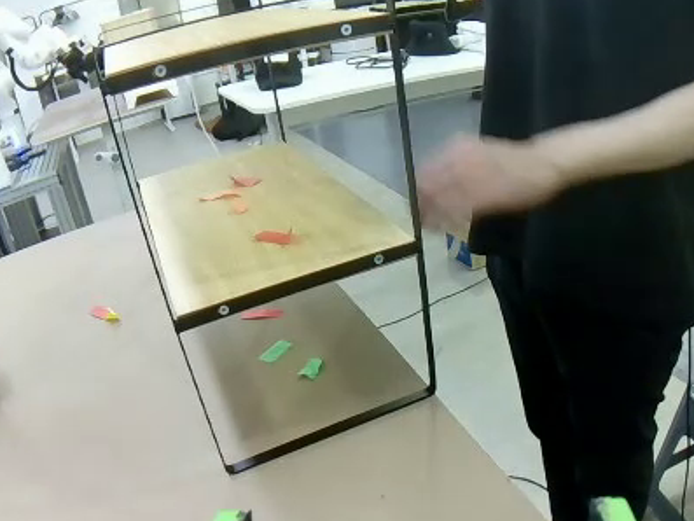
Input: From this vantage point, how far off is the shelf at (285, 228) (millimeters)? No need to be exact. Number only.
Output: 576
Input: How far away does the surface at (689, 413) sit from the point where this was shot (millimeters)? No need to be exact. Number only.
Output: 1066
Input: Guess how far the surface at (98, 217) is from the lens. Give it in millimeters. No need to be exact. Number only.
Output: 3503
